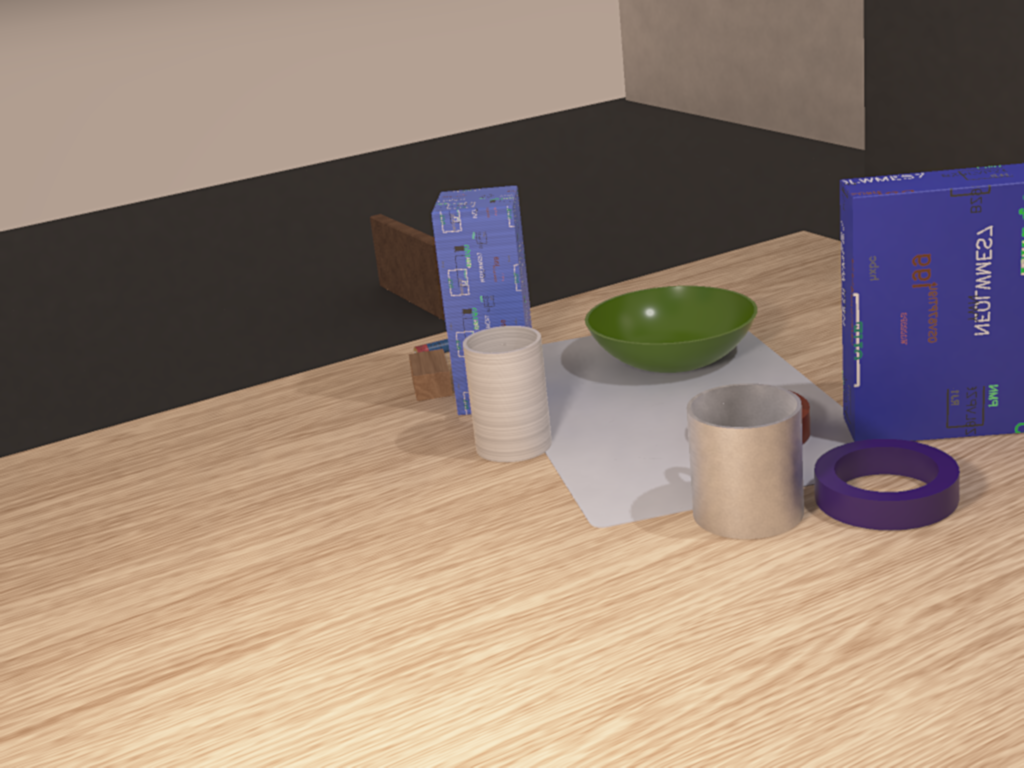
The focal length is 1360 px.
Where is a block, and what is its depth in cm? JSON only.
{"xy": [430, 375], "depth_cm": 130.1}
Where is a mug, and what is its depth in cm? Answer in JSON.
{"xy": [746, 461], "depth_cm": 97.1}
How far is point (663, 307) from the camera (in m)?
1.40
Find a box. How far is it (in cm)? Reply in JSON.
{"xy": [479, 269], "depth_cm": 120.8}
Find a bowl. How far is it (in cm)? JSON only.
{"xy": [671, 325], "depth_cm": 138.7}
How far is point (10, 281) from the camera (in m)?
4.57
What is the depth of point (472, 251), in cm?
120.2
